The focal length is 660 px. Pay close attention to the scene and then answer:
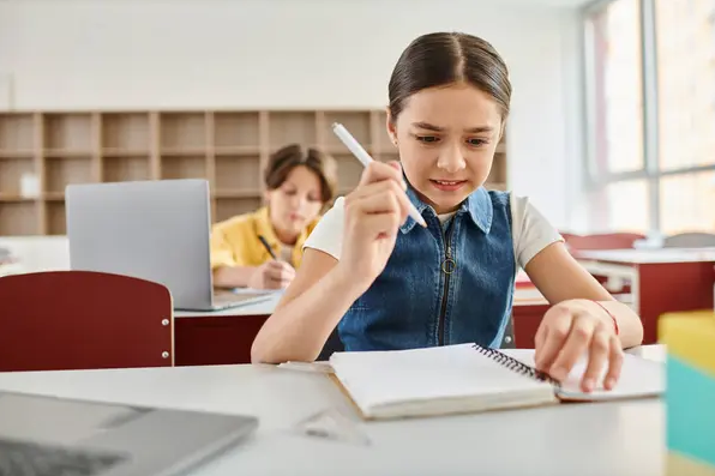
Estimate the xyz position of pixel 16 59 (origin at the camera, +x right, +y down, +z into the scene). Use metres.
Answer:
(-2.92, -1.53, 5.67)

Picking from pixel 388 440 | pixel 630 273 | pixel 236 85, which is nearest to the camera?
pixel 388 440

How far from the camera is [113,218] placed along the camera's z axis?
5.19 feet

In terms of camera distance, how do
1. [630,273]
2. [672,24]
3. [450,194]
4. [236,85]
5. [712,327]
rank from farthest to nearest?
[236,85]
[672,24]
[630,273]
[450,194]
[712,327]

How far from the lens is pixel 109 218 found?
5.20ft

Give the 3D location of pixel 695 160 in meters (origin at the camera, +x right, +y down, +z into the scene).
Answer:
(2.38, -0.55, 4.68)

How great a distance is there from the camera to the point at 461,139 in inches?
40.8

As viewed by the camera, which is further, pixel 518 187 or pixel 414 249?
pixel 518 187

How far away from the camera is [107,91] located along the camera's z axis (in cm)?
572

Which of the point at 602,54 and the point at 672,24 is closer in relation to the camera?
the point at 672,24

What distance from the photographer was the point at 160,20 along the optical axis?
579 cm

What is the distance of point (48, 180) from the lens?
575 cm

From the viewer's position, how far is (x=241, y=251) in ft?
8.75

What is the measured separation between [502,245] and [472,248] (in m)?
0.06

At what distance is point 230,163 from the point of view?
5.90m

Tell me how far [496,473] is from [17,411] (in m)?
0.45

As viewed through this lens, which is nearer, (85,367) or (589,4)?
(85,367)

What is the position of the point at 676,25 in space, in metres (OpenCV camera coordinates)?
(2.31, -1.54, 4.83)

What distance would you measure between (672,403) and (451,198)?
2.35ft

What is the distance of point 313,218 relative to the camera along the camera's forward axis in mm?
2770

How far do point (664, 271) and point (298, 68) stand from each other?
4208mm

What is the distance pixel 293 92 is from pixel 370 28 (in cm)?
92

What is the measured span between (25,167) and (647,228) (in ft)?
17.2
